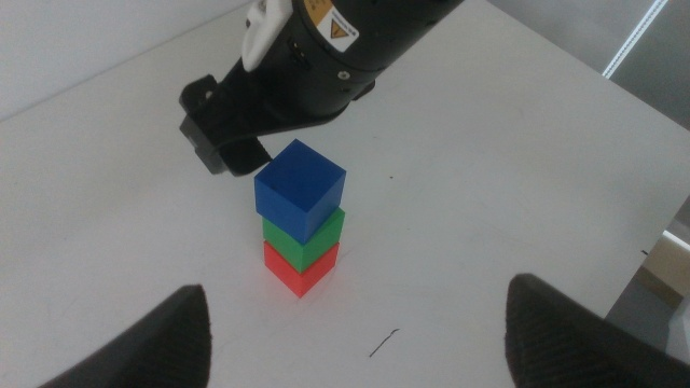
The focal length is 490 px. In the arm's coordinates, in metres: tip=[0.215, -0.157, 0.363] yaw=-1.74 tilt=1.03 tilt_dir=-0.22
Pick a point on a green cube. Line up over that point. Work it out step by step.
Green cube: at (300, 253)
Where the gripper would land: below the picture
Offset right in the picture ≈ -0.024 m
Offset up in the picture ≈ 0.158 m
Picture right, in the arm's axes = (cos(yaw), sin(yaw)) = (cos(-1.74), sin(-1.74)) = (-0.168, -0.986)
Picture up, in the arm's axes = (-sin(yaw), cos(yaw)) = (0.986, -0.168)
Move = offset right · picture right + offset up · picture up = -0.024 · (-0.168, -0.986) + 0.158 · (0.986, -0.168) = (0.160, -0.003) m
New position = tip + move = (0.215, -0.157) + (0.160, -0.003) = (0.375, -0.160) m
Length of the move = √(0.160² + (-0.003)²) = 0.160 m
Lined up to begin with (within 0.02 m)? 0.160 ≥ 0.02, so no
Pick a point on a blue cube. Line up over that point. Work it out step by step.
Blue cube: at (300, 181)
Where the gripper would land: below the picture
Offset right in the picture ≈ -0.023 m
Offset up in the picture ≈ 0.176 m
Picture right, in the arm's axes = (cos(yaw), sin(yaw)) = (cos(-1.74), sin(-1.74)) = (-0.168, -0.986)
Picture up, in the arm's axes = (-sin(yaw), cos(yaw)) = (0.986, -0.168)
Move = offset right · picture right + offset up · picture up = -0.023 · (-0.168, -0.986) + 0.176 · (0.986, -0.168) = (0.177, -0.007) m
New position = tip + move = (0.215, -0.157) + (0.177, -0.007) = (0.392, -0.164) m
Length of the move = √(0.177² + (-0.007)²) = 0.177 m
Lined up to begin with (within 0.02 m)? 0.177 ≥ 0.02, so no
